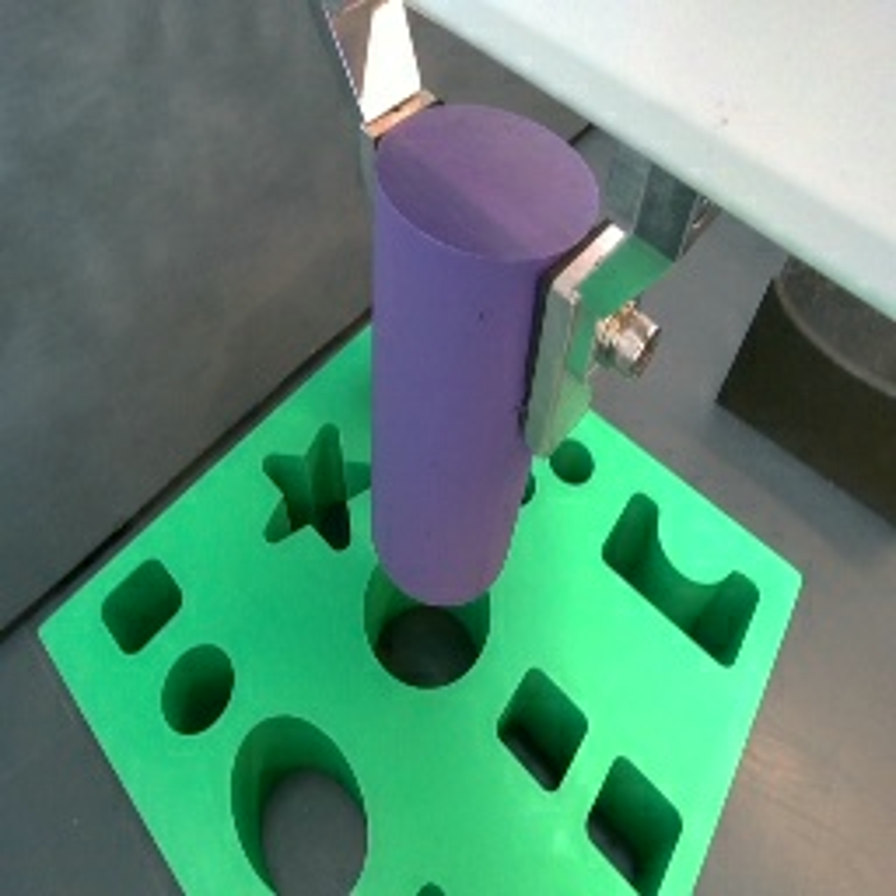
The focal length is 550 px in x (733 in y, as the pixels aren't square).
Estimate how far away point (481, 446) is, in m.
0.151
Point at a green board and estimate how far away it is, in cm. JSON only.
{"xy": [631, 635], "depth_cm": 22.5}
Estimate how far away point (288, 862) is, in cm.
22.4
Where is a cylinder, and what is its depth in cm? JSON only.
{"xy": [470, 204], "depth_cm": 12.3}
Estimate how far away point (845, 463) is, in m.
0.321
